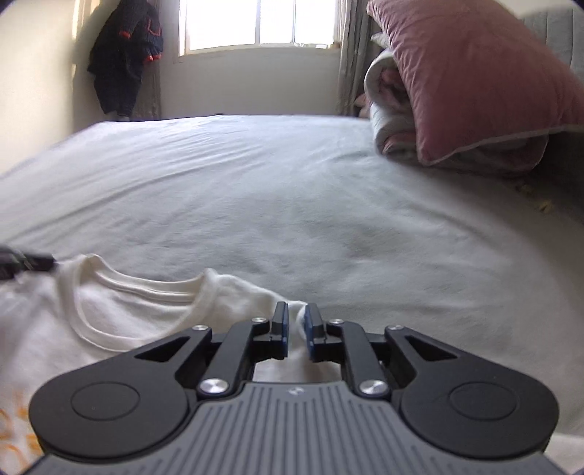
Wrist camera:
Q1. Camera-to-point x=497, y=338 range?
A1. 0.158 m

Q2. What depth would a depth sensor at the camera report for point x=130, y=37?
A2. 1.361 m

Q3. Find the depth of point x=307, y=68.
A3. 1.813 m

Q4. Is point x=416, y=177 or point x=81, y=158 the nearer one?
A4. point x=416, y=177

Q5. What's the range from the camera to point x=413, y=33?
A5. 0.384 m

